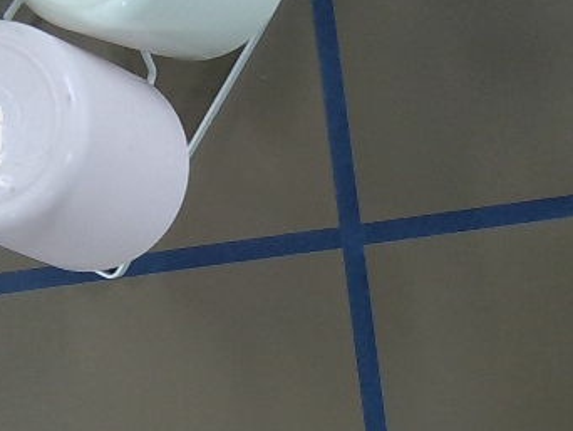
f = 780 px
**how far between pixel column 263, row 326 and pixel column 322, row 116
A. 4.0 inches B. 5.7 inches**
A

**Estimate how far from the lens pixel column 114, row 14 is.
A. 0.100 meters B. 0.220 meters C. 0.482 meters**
B

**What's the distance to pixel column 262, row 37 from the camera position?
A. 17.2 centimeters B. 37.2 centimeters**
B

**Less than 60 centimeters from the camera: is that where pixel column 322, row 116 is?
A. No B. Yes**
B

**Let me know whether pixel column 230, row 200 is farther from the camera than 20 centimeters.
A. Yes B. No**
A

